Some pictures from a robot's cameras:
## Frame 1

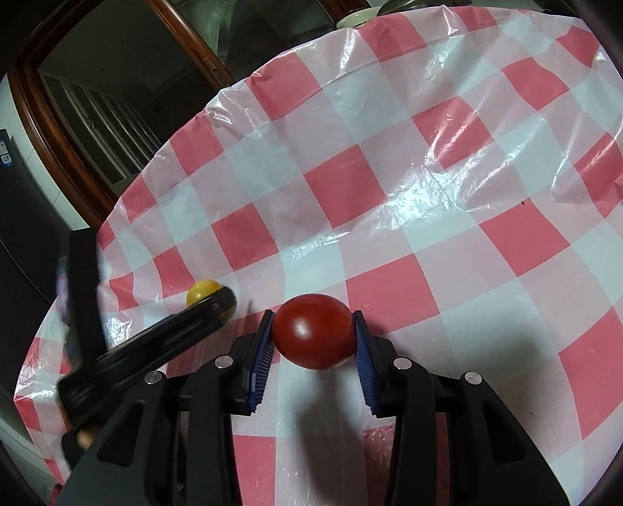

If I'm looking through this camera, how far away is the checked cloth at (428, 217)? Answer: About 17.6 cm.
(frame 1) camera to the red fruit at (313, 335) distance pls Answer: That's 10.3 cm.
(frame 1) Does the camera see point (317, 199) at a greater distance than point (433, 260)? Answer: yep
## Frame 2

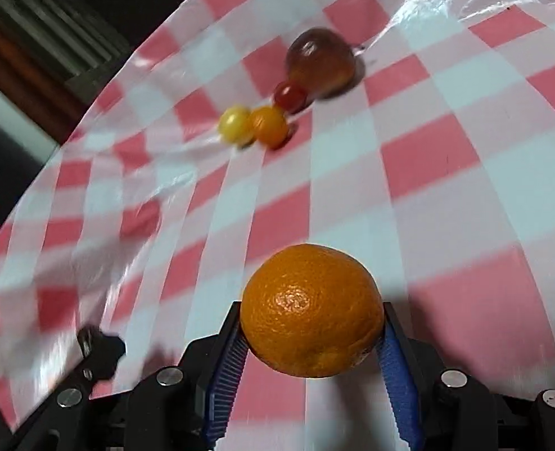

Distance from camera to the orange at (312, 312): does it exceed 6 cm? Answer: yep
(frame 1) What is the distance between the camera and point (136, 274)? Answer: Approximately 27.4 cm.
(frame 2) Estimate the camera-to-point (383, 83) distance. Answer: 27.6 cm from the camera.
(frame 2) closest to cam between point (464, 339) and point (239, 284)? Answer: Point (464, 339) is nearer.
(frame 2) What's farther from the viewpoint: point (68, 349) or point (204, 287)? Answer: Looks like point (68, 349).
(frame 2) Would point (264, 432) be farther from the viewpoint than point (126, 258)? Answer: nope
